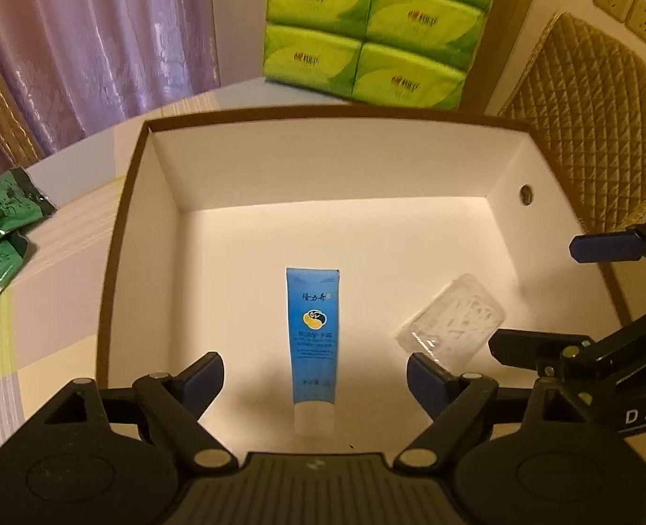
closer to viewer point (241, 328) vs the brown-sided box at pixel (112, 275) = The brown-sided box at pixel (112, 275).
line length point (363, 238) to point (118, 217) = 21.3 cm.
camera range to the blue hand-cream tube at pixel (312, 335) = 26.1 cm.
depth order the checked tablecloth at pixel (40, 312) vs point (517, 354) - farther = The checked tablecloth at pixel (40, 312).
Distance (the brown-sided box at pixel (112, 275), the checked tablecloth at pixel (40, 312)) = 18.1 cm.
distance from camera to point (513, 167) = 30.5 cm.
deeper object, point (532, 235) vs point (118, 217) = Point (532, 235).
